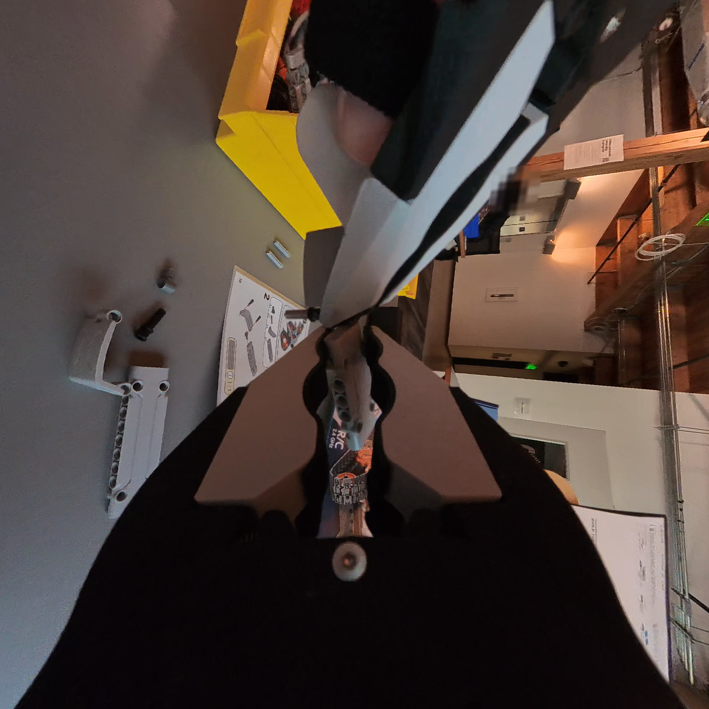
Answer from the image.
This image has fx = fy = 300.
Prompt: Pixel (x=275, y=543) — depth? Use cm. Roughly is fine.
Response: 5

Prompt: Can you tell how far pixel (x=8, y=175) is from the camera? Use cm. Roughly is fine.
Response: 13

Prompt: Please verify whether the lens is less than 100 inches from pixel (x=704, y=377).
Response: no

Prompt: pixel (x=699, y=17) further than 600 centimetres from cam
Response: no

